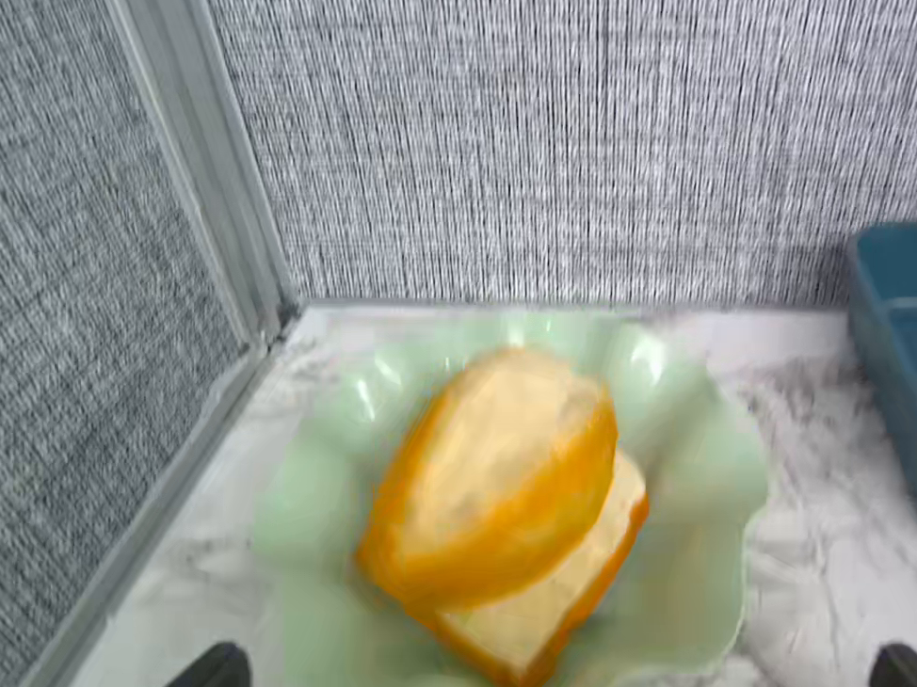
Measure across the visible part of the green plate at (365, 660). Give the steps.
Real size ≈ 20.7 cm
Opposite edges: (289, 448), (741, 608)
Size in pixels = √((741 − 289)² + (608 − 448)²) = 479 px
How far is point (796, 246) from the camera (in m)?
0.491
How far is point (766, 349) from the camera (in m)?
0.417
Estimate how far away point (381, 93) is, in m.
0.457
